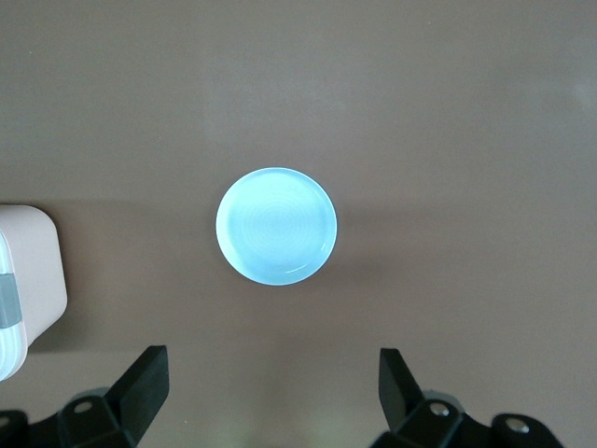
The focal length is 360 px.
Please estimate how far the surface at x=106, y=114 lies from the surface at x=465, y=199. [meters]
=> About 0.560 m
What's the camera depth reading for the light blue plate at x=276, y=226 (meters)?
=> About 0.565 m
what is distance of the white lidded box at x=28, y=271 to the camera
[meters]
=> About 0.470 m
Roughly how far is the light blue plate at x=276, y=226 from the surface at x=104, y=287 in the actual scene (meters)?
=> About 0.302 m
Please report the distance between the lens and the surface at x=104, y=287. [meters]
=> About 0.587 m
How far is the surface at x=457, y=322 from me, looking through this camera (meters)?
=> About 0.605 m
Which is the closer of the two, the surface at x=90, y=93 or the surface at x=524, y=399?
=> The surface at x=90, y=93
